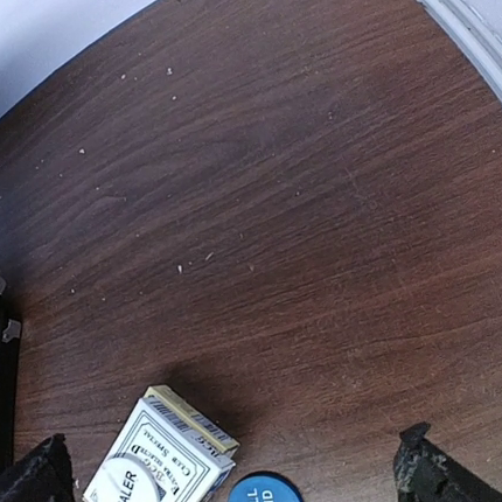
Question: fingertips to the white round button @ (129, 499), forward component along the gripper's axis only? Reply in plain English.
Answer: Measured along the approach axis, the fingertips are short of the white round button @ (129, 499) by 60 millimeters.

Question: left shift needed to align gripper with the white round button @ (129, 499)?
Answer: Yes.

